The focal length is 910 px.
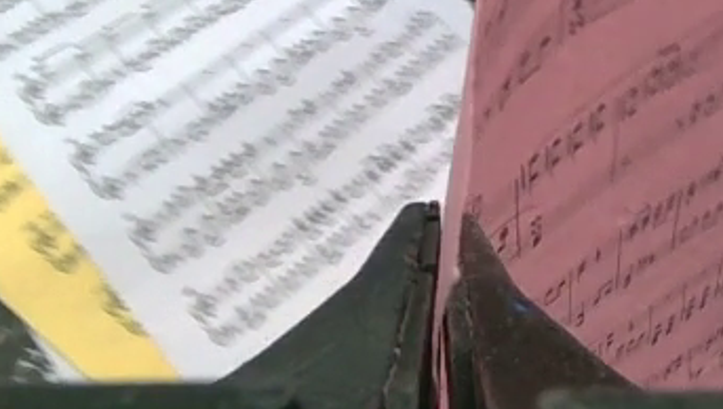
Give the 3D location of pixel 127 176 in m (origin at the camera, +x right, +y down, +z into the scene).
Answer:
(-0.101, -0.013, 0.413)

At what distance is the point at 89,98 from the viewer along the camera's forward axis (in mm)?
424

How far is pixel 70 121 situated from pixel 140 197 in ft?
0.16

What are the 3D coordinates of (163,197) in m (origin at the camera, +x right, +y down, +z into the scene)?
(-0.085, -0.004, 0.410)

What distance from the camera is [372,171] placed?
0.42m

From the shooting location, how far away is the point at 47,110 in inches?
16.60

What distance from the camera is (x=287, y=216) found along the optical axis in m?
0.41

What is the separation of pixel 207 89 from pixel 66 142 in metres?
0.07

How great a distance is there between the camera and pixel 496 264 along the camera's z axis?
0.12 meters

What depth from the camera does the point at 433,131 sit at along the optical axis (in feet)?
1.39

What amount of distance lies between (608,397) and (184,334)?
368 mm

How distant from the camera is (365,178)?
0.42 metres

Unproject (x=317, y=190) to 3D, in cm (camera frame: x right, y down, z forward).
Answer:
(-1.9, -0.7, 41.4)

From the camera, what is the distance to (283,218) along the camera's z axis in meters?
0.41

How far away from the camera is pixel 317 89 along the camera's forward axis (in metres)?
0.43

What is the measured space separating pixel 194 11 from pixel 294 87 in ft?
0.20
